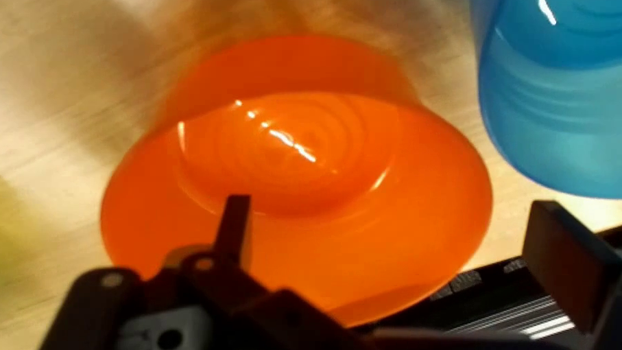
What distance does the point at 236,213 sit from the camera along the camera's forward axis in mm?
139

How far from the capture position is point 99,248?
23.1 cm

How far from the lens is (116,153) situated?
0.626 ft

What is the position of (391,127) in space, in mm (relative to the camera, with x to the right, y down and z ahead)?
(30, -18, 189)

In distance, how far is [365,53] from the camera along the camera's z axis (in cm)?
15.7

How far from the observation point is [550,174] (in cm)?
15.4

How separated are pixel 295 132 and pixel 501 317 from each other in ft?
1.295

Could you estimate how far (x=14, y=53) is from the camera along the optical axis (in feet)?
0.519

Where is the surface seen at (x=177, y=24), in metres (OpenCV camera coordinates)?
(-0.042, -0.047, 0.155)

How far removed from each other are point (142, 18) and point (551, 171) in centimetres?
13.4

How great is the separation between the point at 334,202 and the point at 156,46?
0.095m

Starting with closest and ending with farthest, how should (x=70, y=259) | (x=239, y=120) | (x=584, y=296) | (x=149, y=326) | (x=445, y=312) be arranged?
1. (x=149, y=326)
2. (x=584, y=296)
3. (x=239, y=120)
4. (x=70, y=259)
5. (x=445, y=312)

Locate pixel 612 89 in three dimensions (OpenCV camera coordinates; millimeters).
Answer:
(105, -30, 178)

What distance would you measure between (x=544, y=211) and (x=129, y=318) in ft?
0.389

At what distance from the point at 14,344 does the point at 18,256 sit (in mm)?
87

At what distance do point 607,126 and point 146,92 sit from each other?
0.159 m

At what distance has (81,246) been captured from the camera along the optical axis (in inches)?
9.00

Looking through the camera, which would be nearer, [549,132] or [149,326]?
[149,326]

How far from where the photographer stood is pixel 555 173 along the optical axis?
0.156m

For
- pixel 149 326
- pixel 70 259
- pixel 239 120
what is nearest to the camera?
pixel 149 326

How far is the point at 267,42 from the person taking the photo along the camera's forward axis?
0.156m

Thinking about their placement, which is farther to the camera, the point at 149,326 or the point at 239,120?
the point at 239,120
